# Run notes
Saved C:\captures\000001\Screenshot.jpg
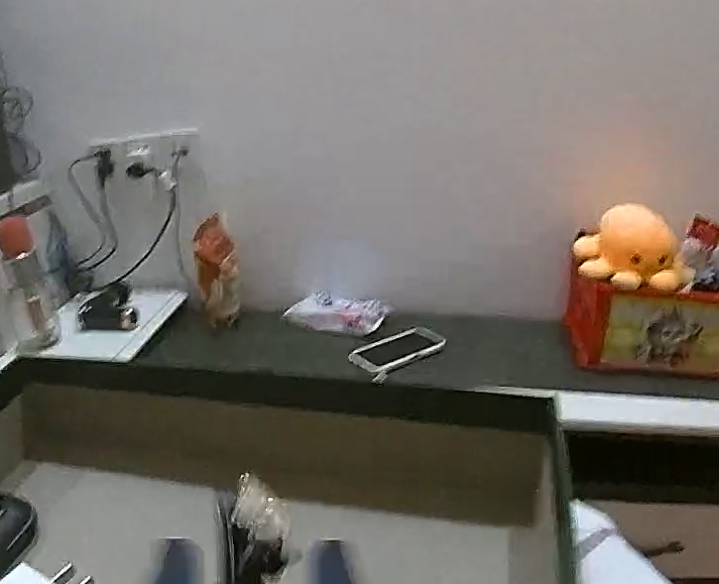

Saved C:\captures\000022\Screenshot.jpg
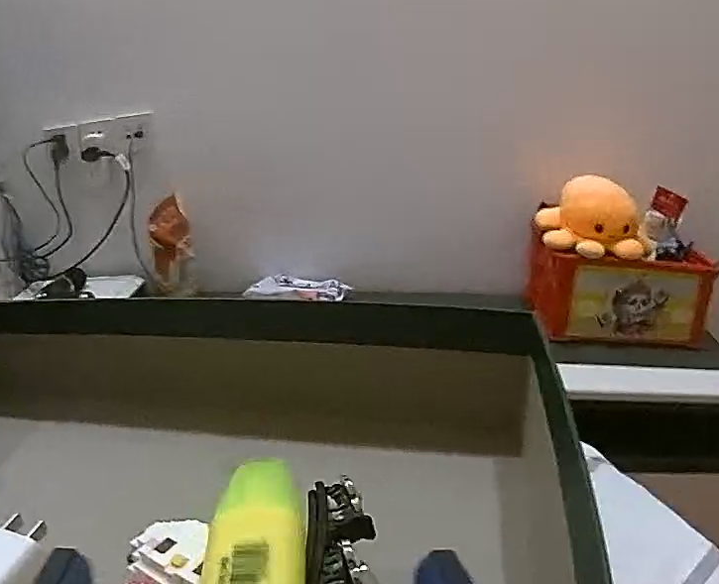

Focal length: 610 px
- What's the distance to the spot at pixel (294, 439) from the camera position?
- 0.254 meters
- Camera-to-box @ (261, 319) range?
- 0.258 meters
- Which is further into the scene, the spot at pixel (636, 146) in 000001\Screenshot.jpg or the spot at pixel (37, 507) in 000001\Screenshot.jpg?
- the spot at pixel (636, 146) in 000001\Screenshot.jpg
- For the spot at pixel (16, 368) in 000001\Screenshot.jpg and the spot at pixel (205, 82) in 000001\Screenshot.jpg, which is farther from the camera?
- the spot at pixel (205, 82) in 000001\Screenshot.jpg
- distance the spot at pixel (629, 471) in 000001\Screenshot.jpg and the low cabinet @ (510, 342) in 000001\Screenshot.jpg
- 0.331 meters
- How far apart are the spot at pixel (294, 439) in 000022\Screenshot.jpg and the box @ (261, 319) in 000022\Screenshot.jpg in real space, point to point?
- 0.053 meters
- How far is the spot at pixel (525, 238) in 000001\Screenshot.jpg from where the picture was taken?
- 1.182 meters
